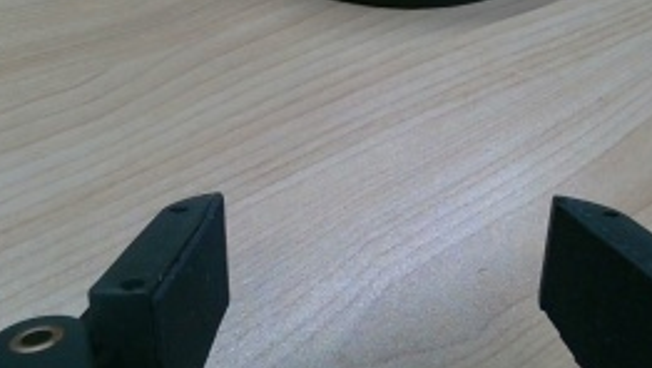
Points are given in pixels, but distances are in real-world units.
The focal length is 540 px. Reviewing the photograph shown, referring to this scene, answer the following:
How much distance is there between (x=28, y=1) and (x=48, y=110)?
0.220ft

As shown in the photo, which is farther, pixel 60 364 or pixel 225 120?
pixel 225 120

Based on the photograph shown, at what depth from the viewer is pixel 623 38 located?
20.5 cm

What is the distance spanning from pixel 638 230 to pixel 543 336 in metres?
0.05

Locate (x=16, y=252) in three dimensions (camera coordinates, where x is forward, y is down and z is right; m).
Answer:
(0.141, 0.018, -0.081)

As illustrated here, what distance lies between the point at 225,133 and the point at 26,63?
0.262 ft

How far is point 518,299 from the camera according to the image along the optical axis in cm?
13.4

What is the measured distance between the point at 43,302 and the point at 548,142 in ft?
0.49

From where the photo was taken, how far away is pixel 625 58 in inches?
7.74

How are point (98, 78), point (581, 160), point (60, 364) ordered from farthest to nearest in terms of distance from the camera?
point (98, 78), point (581, 160), point (60, 364)

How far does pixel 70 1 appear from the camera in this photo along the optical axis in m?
0.21

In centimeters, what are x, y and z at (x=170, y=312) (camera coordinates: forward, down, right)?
(7.1, 1.7, -2.0)

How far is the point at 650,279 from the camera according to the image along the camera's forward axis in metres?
0.07

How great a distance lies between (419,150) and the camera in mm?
166

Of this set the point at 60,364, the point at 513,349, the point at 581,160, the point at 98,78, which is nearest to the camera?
the point at 60,364

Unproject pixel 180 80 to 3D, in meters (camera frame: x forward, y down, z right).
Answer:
(0.185, -0.035, -0.049)

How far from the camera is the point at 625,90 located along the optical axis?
0.18m

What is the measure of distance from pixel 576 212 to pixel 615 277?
15 millimetres

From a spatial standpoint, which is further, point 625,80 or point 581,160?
point 625,80

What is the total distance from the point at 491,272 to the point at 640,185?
5.8 centimetres

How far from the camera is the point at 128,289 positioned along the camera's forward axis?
0.07m

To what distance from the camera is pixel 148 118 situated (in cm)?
17.4
